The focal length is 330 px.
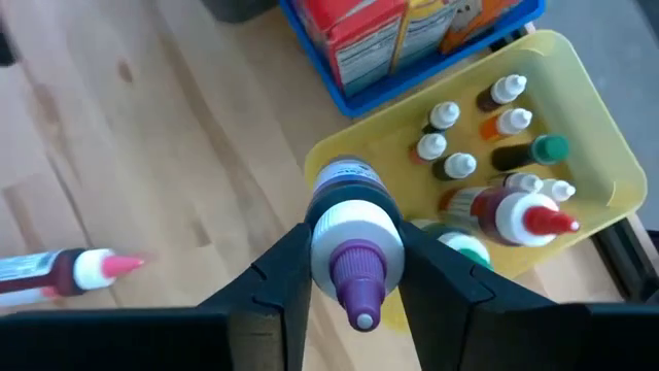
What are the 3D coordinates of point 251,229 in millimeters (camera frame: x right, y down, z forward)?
(-59, 35, 266)

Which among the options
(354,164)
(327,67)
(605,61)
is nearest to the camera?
(354,164)

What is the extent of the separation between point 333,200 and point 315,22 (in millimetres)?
98

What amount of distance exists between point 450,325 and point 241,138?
0.232 meters

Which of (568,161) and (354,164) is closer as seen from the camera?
(354,164)

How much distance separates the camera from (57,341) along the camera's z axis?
0.035 m

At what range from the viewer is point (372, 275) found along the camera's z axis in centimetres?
7.8

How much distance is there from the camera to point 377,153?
10.60 inches

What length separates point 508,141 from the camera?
0.266 meters

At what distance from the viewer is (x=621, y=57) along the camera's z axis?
101.8 centimetres

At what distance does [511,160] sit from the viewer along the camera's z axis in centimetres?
24.3

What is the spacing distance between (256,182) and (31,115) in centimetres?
18.9

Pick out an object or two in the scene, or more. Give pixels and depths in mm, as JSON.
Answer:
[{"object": "purple-capped bottle", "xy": [348, 242], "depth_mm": 87}]

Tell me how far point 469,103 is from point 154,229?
0.271 meters

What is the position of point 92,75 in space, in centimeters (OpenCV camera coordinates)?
(-19.0, -8.9, 26.9)

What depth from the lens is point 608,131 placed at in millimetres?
209

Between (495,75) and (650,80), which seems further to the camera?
(650,80)

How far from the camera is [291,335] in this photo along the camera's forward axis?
7.1 centimetres
